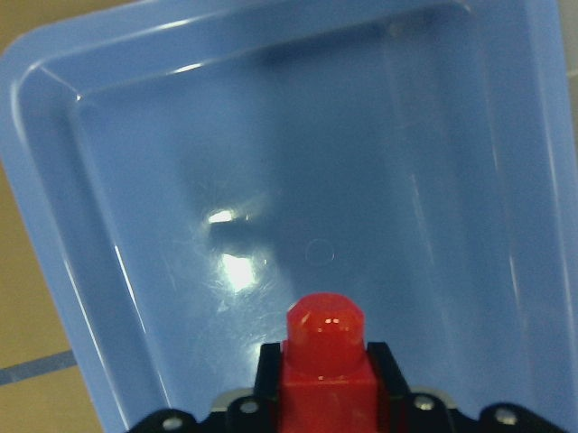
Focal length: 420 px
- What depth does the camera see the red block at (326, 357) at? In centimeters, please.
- About 13.1cm from the camera.
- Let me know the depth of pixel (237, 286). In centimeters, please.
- It's roughly 23.9cm from the lens.
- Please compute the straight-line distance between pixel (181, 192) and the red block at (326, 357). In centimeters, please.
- Best guess: 13.4cm.
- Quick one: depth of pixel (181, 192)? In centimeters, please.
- It's 22.9cm away.
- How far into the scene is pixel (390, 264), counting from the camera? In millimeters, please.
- Close to 239mm.
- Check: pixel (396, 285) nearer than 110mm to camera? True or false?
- false
